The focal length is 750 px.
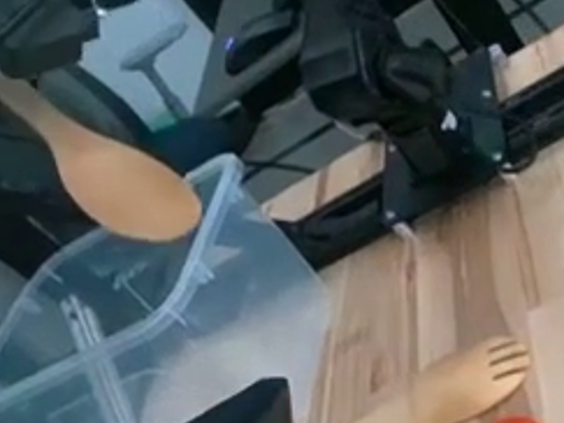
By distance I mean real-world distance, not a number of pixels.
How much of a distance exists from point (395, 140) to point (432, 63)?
73 mm

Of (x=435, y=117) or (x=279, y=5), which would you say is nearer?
(x=435, y=117)

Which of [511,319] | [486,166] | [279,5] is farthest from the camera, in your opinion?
[279,5]

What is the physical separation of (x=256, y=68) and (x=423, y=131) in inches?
19.72

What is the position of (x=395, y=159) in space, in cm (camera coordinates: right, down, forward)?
(10.9, -5.0, 71.6)

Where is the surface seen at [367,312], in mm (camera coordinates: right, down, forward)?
(71, 83, 618)

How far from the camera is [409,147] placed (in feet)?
2.13

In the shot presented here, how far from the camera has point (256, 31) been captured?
111.2 centimetres

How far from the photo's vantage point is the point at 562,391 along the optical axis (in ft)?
1.37

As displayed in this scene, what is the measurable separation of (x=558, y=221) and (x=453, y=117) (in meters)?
0.15

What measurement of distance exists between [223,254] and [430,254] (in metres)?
0.17

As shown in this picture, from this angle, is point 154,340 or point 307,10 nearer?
point 154,340

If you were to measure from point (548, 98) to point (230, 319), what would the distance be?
1.069ft

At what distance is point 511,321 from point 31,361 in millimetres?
424

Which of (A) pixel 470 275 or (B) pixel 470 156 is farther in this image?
(B) pixel 470 156

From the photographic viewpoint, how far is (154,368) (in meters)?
0.54

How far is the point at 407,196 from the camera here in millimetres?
662

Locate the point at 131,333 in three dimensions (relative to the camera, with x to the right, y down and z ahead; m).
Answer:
(-0.093, 0.079, 0.512)

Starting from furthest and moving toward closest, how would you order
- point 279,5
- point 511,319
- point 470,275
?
point 279,5 > point 470,275 > point 511,319

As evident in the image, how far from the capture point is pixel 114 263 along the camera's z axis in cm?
72.8

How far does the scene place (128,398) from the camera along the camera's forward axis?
575 mm

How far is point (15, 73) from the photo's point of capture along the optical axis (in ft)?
1.57

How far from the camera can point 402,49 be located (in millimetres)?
606
